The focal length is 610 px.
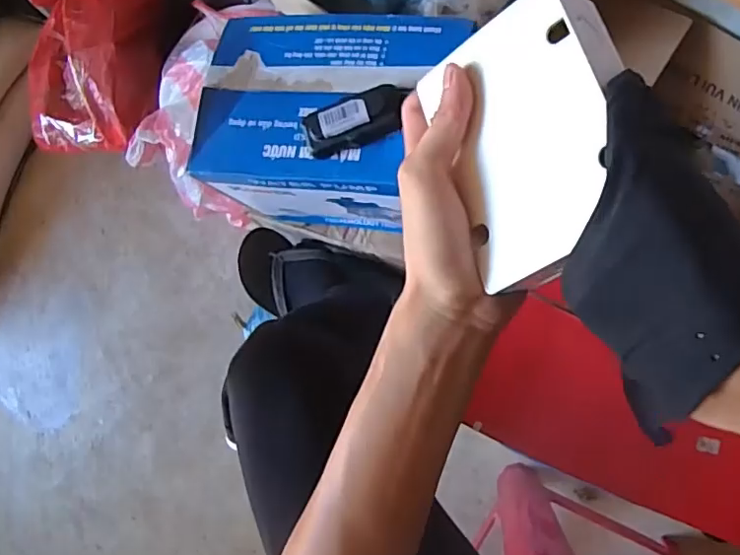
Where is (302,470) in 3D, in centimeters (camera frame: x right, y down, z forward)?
(-4.9, 12.1, 38.0)

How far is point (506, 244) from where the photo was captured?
0.985ft

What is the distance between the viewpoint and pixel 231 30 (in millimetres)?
696

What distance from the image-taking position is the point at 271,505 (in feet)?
1.296

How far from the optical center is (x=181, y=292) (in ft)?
3.956

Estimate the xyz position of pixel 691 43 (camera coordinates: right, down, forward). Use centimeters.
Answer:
(40.5, -31.8, 67.7)

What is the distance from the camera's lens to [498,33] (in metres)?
0.298

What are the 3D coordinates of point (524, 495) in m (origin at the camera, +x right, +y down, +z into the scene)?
(0.208, 0.313, 0.811)

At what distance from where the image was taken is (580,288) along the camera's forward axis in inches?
9.79

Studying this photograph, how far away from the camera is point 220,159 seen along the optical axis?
67.8cm

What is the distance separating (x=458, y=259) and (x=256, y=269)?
2.185ft

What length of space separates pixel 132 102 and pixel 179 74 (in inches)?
5.46

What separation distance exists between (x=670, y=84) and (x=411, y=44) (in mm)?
354

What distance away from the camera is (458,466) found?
1.018 m

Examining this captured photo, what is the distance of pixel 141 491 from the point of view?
1.138m
